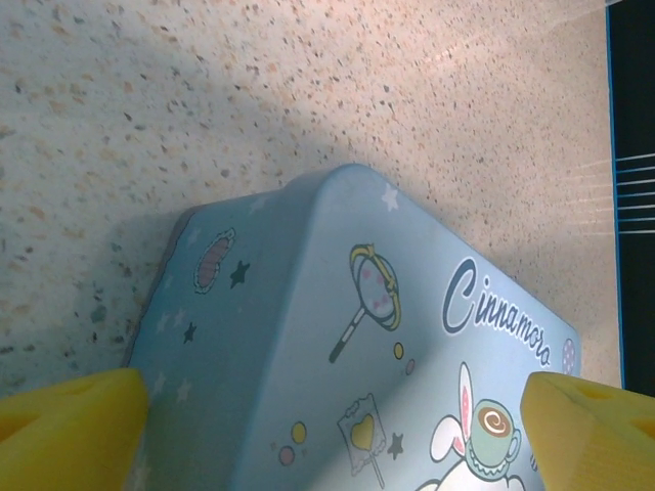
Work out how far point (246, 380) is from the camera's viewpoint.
It's roughly 72 mm from the lens.
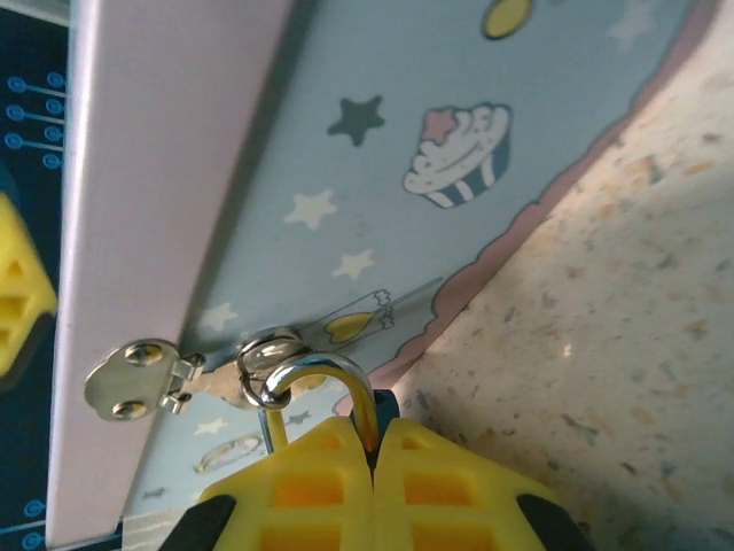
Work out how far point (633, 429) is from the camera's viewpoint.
It's roughly 69 mm from the lens.
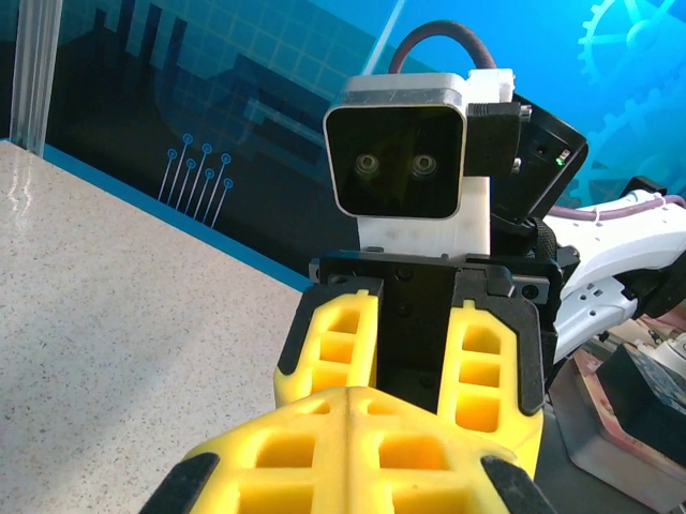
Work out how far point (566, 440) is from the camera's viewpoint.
It's roughly 696 mm from the lens.
